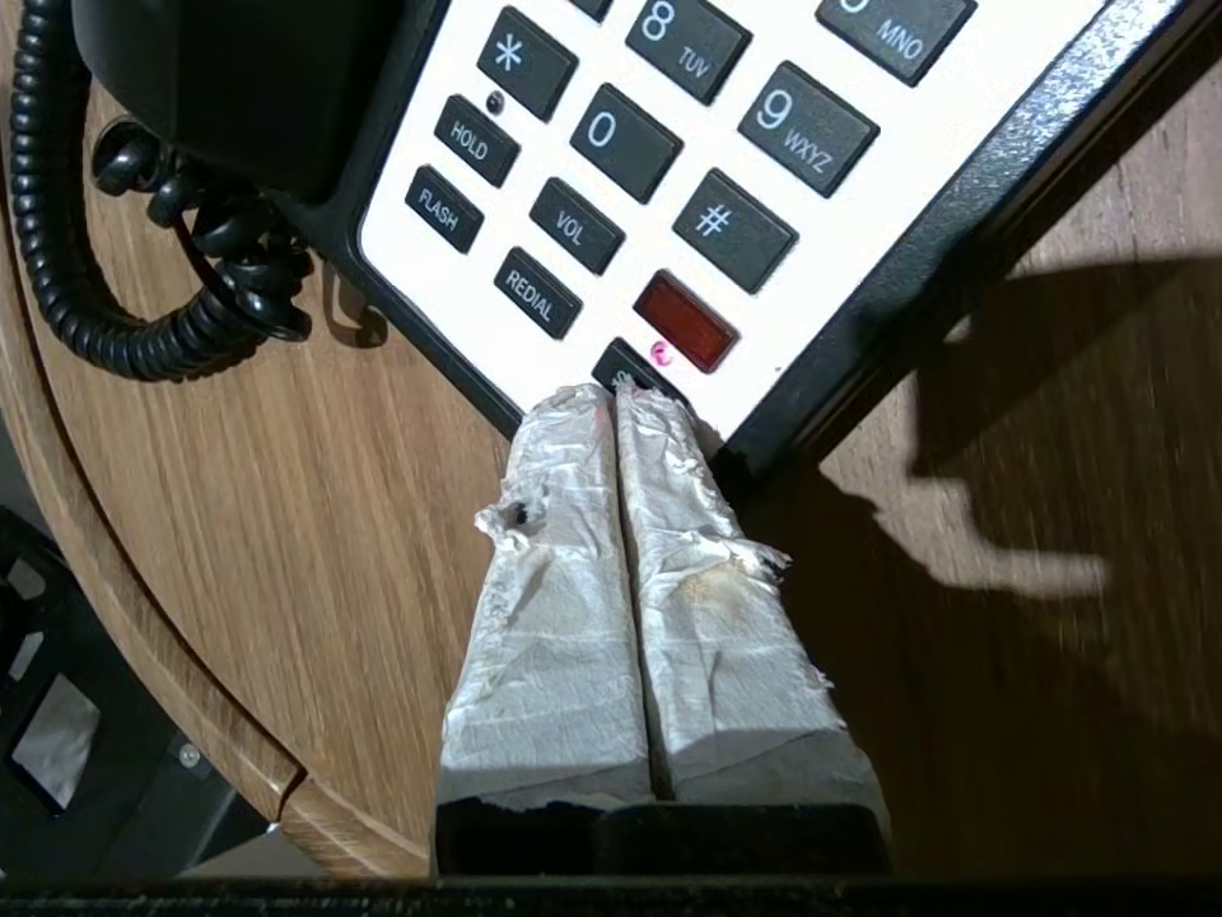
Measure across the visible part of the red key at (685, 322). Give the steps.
Actual span ≈ 1.5 cm
Edge pixels: (647, 287), (723, 356)
Span in the image = √((723 - 647)² + (356 - 287)²) = 103 px
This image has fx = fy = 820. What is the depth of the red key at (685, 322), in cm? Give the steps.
Distance = focal length · actual span / span in the image = 820 · 1.5 / 103 = 11.9 cm
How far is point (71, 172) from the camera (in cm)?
22.5
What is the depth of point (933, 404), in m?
0.134
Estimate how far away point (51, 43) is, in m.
0.209
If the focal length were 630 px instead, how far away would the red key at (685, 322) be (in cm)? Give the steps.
Distance = focal length · actual span / span in the image = 630 · 1.5 / 103 = 9.2 cm
